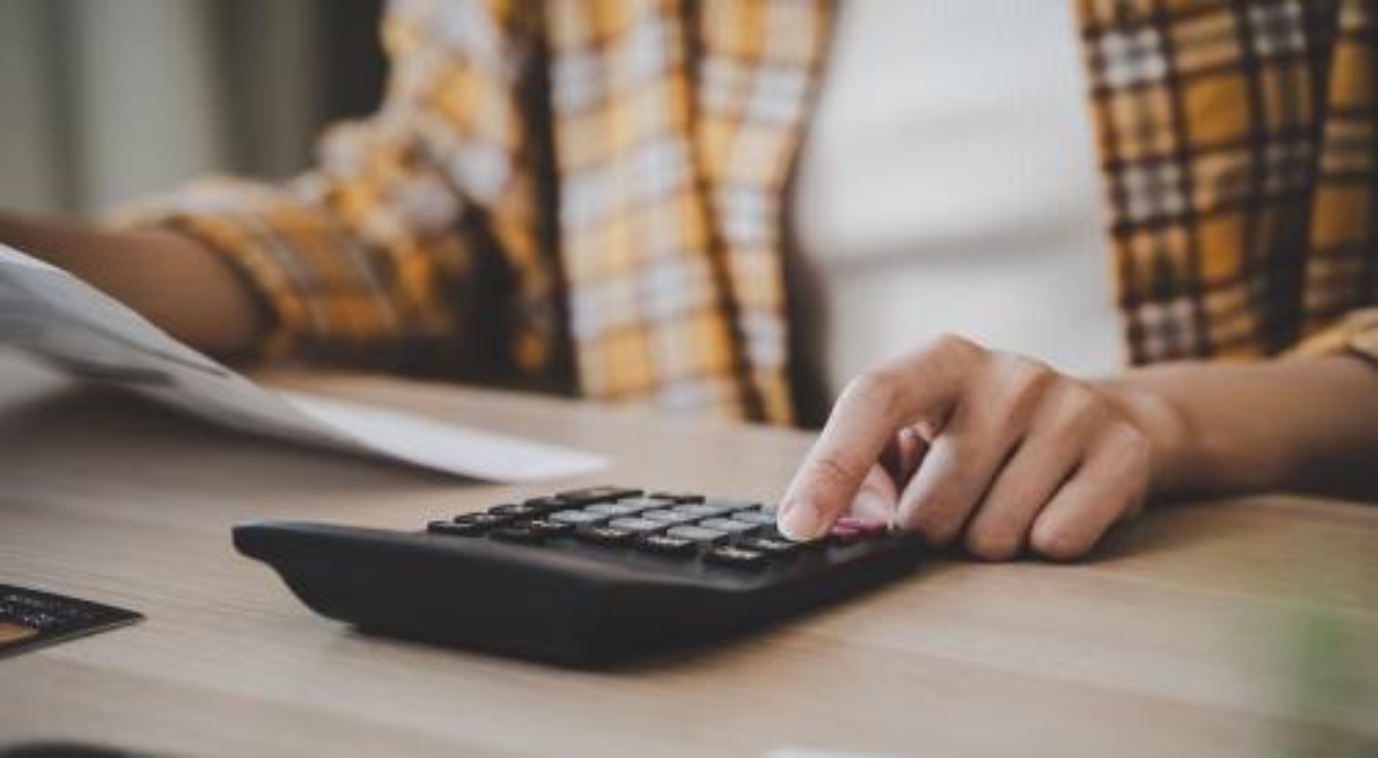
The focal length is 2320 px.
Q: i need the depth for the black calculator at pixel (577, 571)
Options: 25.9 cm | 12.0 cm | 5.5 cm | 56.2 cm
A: 56.2 cm
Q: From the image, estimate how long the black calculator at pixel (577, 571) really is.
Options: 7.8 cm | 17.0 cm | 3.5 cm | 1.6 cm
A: 17.0 cm
